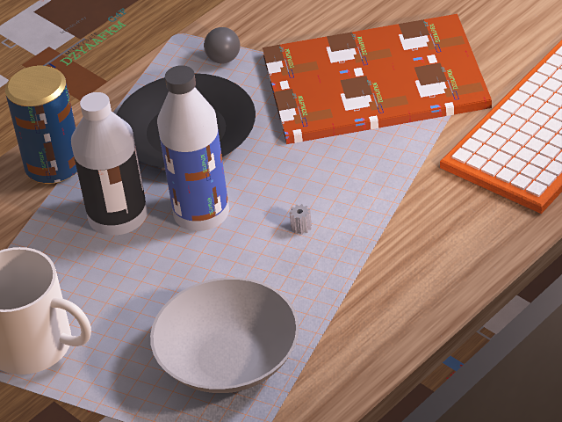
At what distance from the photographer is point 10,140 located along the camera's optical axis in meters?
3.140

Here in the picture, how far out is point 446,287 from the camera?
1829mm

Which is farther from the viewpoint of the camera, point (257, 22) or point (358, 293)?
point (257, 22)

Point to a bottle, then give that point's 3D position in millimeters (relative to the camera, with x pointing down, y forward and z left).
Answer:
(191, 154), at (-58, 1840, 92)

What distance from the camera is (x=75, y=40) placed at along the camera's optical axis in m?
3.326

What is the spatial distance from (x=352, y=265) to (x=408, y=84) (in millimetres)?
278

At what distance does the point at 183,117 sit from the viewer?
1.817m

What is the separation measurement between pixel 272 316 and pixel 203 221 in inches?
6.57

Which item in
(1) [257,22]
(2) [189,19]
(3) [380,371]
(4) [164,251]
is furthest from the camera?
(2) [189,19]

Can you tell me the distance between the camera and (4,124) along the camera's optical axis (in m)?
3.172

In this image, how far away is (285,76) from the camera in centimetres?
207.0

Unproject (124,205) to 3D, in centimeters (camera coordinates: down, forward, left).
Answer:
(-0.6, 189.7, 16.6)

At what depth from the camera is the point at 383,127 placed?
201.1 centimetres

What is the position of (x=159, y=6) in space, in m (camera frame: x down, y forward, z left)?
(-0.385, 3.380, 0.230)

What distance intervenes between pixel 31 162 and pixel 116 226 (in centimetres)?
13.3

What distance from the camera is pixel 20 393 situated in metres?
2.718

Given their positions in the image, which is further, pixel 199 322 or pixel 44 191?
pixel 44 191

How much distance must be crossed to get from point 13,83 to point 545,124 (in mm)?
582
